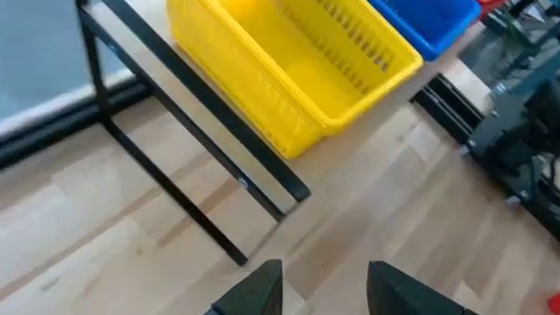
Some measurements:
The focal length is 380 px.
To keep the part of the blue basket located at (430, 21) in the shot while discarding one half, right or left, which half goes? Left.
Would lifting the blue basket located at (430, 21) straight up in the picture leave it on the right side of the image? Yes.
